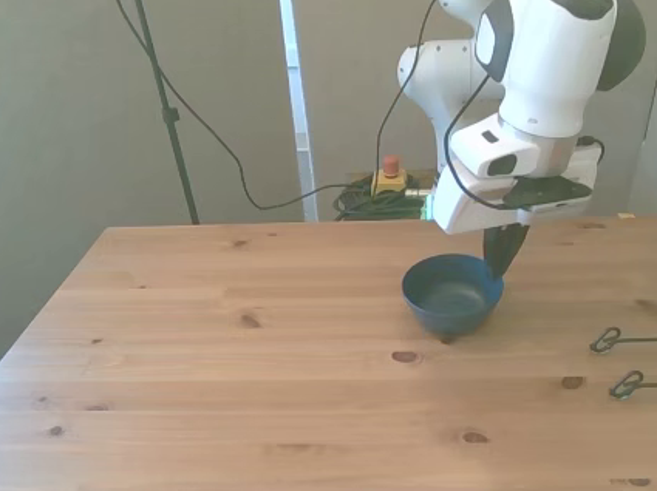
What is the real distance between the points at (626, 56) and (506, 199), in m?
0.19
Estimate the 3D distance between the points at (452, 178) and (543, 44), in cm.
15.8
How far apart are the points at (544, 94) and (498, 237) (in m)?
0.19
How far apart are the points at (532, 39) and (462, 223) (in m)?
0.20
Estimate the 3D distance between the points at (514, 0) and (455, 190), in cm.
20.2
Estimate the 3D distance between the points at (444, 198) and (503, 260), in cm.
14.3
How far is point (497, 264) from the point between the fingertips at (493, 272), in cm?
2.8
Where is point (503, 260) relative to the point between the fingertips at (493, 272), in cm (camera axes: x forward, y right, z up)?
-2.6, 0.6, 1.6
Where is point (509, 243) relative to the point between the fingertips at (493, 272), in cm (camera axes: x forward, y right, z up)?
-4.3, 1.0, 3.6
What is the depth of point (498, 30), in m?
0.61
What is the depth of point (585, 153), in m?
0.69
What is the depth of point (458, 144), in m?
0.64
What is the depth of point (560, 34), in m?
0.55
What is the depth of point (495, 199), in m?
0.67
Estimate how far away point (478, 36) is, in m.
0.68
